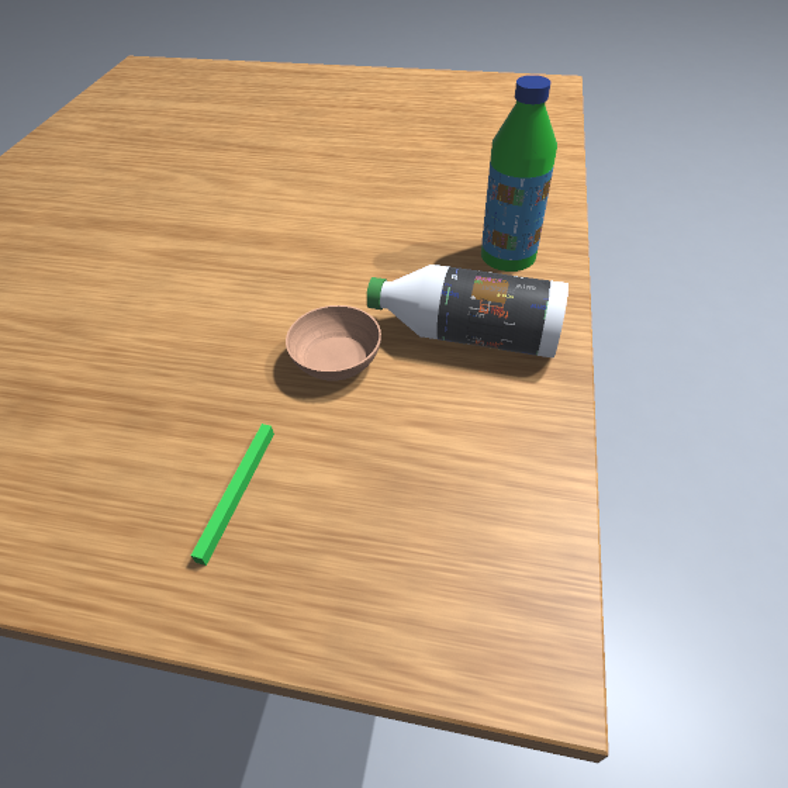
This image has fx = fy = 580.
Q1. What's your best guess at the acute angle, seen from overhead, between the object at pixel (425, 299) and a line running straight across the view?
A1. 15°.

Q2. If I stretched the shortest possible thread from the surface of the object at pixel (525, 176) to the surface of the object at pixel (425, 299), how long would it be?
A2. 72 millimetres.

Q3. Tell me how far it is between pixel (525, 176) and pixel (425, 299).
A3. 156 millimetres.

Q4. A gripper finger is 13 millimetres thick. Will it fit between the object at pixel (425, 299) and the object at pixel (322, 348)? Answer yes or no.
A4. No.

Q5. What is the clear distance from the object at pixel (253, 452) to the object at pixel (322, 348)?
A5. 58 millimetres.

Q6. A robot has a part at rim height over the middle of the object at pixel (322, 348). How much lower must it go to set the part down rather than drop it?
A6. 27 millimetres.

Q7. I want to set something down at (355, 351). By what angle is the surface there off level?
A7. 1°.

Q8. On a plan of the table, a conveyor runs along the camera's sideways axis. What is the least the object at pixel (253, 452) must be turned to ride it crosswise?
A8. 18°.

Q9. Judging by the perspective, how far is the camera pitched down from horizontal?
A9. 49°.

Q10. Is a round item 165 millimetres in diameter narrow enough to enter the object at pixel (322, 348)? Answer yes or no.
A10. No.

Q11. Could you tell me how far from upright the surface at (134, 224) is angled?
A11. 90°.

